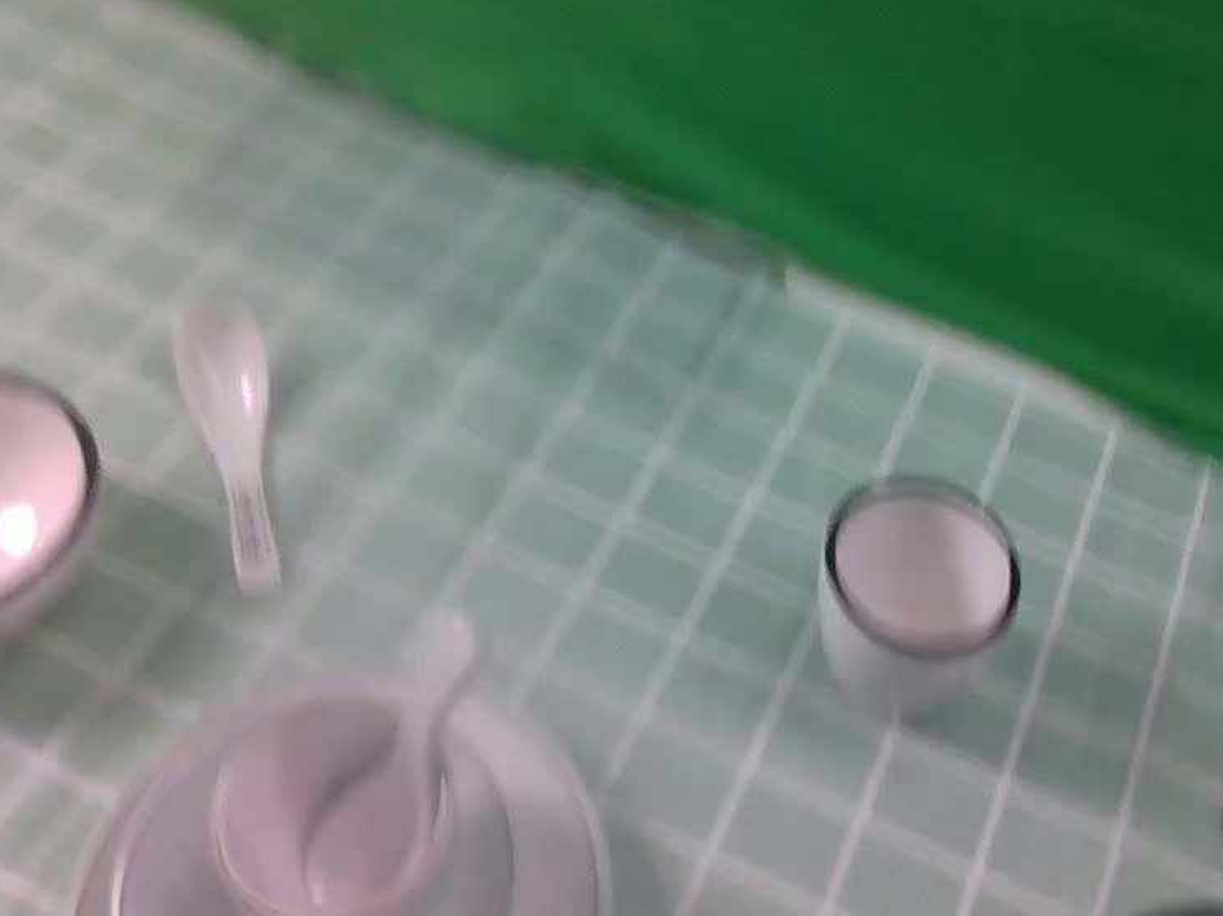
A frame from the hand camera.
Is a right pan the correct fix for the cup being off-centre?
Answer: Yes.
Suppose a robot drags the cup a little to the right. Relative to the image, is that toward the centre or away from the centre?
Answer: Away from the centre.
